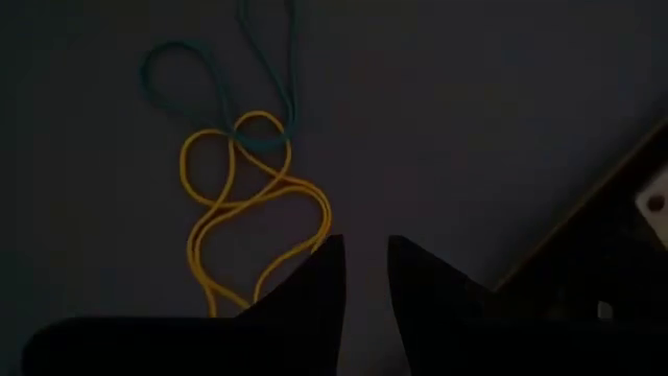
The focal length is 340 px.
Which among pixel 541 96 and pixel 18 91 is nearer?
pixel 18 91

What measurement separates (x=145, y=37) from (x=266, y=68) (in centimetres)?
5.5

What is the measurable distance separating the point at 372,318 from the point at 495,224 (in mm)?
89

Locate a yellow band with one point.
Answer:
(245, 213)

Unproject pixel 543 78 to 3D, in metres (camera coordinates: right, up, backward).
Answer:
(0.110, 0.059, -0.178)

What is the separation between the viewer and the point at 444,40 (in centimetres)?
16.8

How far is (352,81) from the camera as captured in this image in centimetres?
16.7

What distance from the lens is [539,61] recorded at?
176mm

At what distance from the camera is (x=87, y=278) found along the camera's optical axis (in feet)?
0.56

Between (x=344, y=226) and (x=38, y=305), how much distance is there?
161mm

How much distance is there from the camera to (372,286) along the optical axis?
190 millimetres

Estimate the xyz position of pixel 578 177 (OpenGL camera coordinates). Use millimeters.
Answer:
(139, 8, -192)

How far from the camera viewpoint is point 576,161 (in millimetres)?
190

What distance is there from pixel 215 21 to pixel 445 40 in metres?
0.11

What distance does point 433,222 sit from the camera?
187 mm

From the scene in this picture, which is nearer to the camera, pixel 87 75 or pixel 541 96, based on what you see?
pixel 87 75

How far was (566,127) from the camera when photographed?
186mm

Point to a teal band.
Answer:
(223, 95)

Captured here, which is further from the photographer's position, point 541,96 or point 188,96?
point 541,96
